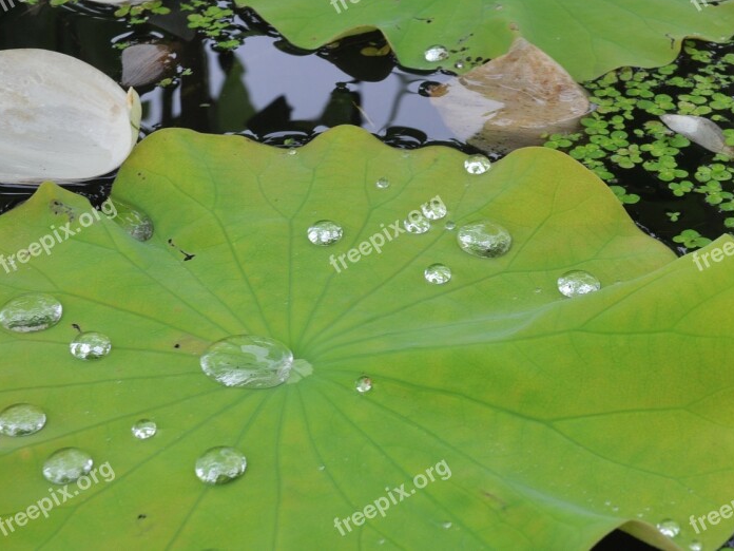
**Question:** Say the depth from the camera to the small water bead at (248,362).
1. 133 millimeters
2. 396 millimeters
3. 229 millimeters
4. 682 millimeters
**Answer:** 2. 396 millimeters

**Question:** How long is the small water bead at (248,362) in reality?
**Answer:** 28 millimeters

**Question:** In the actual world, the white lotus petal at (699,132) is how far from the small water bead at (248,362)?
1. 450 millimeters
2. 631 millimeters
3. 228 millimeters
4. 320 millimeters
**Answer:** 3. 228 millimeters

